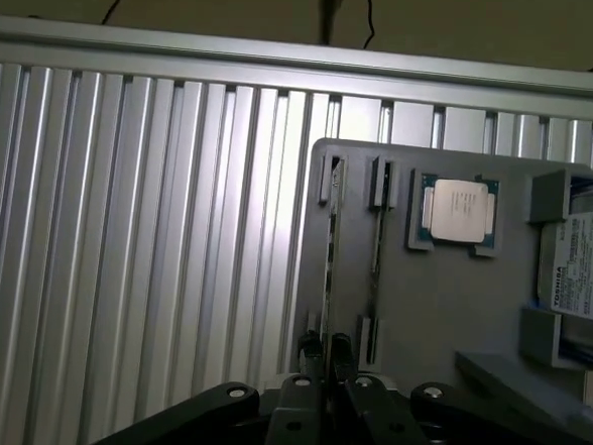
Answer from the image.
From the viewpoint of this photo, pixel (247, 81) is 30 cm away.
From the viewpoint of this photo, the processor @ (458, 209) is 27 cm away.
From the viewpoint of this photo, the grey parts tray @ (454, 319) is 28 cm away.
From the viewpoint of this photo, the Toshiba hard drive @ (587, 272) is 23 cm away.
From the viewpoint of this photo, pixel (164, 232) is 30 cm away.
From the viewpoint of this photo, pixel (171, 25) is 117 cm away.
